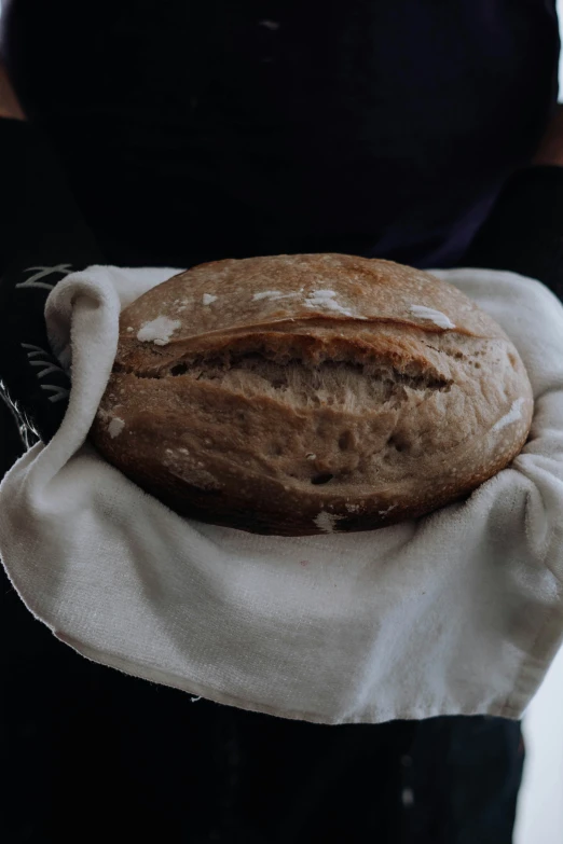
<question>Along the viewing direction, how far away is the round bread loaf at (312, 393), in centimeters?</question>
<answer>51.4 centimeters</answer>
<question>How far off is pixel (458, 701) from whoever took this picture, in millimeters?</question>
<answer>546 millimeters</answer>
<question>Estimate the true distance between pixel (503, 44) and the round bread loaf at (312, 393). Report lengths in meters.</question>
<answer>0.356 meters</answer>
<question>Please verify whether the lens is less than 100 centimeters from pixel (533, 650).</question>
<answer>yes</answer>
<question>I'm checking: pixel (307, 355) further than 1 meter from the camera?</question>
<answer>no</answer>
